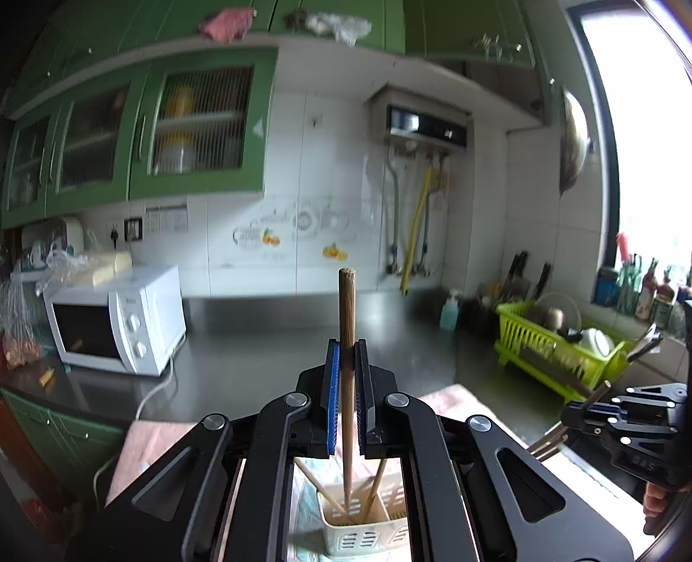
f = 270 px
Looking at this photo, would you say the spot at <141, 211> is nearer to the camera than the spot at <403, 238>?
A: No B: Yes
B
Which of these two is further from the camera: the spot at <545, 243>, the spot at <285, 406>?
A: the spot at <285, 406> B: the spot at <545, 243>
B
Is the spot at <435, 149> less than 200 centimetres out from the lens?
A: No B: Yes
B
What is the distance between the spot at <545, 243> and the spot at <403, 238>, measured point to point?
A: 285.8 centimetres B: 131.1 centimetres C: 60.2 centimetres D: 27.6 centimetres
C
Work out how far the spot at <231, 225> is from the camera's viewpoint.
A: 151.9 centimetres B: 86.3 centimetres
B
